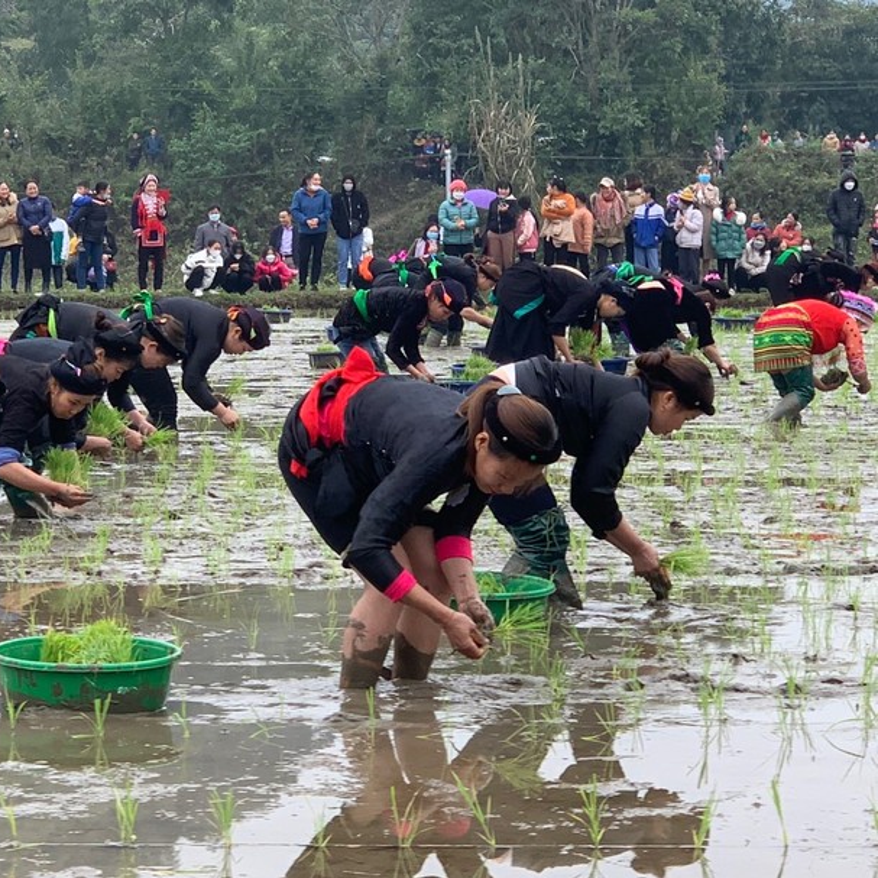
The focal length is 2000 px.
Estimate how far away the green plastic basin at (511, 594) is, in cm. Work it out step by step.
Edge pixels: (480, 591), (554, 591)
Physical size ≈ 26.0 cm
Apparent size = 554 - 480 = 74 px
Distance = focal length × physical size / apparent size = 2000 × 26.0 / 74 = 702.7 cm
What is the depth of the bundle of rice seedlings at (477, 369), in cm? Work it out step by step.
Edge pixels: (463, 377), (487, 357)
Physical size ≈ 22.9 cm
Apparent size = √((487 - 463)² + (377 - 357)²) = 31 px
Distance = focal length × physical size / apparent size = 2000 × 22.9 / 31 = 1477.4 cm
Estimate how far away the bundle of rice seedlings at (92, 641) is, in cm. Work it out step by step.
Edge pixels: (41, 641), (133, 641)
Physical size ≈ 28.1 cm
Apparent size = 133 - 41 = 92 px
Distance = focal length × physical size / apparent size = 2000 × 28.1 / 92 = 610.9 cm
